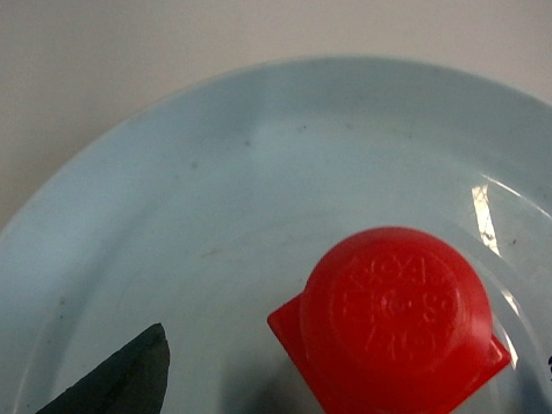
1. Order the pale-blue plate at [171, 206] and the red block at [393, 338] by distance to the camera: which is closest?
The red block.
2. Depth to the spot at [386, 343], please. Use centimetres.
Around 7.0 centimetres.
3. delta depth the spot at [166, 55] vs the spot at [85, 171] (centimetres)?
Around 4.7 centimetres.
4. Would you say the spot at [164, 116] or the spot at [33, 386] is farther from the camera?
The spot at [164, 116].
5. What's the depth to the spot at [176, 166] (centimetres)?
Around 13.6 centimetres.
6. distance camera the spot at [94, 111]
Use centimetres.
Around 16.7 centimetres.
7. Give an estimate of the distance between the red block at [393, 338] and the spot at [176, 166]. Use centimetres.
Around 8.6 centimetres.
